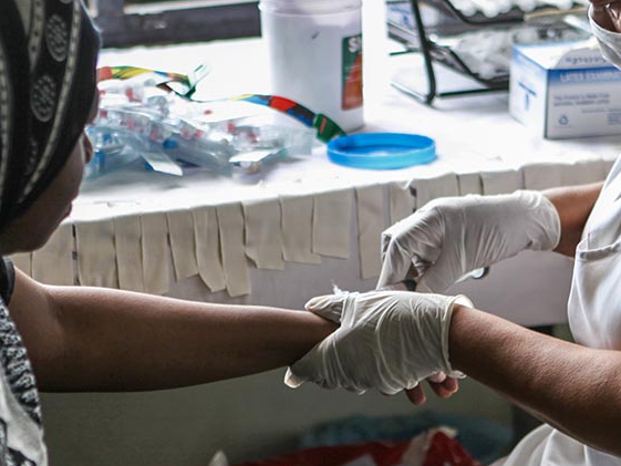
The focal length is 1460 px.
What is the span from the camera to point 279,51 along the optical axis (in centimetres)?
203

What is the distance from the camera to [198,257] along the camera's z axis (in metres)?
1.79

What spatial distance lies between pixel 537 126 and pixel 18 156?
106cm

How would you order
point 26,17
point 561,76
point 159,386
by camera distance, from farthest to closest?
point 561,76 → point 159,386 → point 26,17

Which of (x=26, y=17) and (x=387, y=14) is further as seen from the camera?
(x=387, y=14)

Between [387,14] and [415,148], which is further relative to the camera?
[387,14]

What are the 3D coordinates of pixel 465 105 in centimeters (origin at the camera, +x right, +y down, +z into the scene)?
(23, -19, 216)

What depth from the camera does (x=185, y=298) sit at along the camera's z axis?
182 centimetres

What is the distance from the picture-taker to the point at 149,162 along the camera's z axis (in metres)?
1.89

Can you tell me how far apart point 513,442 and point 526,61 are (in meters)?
0.62

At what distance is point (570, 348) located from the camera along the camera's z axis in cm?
146

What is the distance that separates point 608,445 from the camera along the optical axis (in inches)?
54.6

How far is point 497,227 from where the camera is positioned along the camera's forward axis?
5.79 ft

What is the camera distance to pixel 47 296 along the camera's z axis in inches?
62.0

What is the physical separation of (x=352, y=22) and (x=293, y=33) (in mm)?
83

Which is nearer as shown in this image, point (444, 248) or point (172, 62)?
point (444, 248)

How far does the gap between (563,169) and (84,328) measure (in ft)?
2.23

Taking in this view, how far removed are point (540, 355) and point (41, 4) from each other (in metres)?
0.64

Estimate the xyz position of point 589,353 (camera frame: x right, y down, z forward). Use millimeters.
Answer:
(278, 120, 1442)

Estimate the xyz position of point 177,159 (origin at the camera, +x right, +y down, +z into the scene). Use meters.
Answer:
(-0.17, -0.09, 1.92)

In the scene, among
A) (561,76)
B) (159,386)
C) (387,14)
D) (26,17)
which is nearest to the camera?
(26,17)

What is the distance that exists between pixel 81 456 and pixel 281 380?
317 mm

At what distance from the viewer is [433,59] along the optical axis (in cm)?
220
